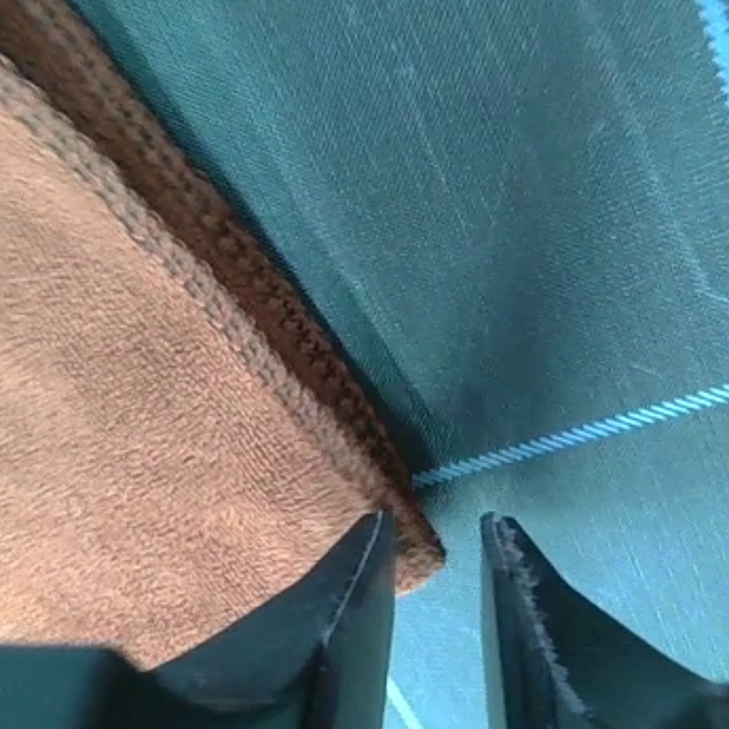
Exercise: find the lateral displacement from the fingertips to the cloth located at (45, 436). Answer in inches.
Close to 3.2 in to the left.
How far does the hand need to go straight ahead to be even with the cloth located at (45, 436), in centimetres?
2.7 cm along the approach axis.
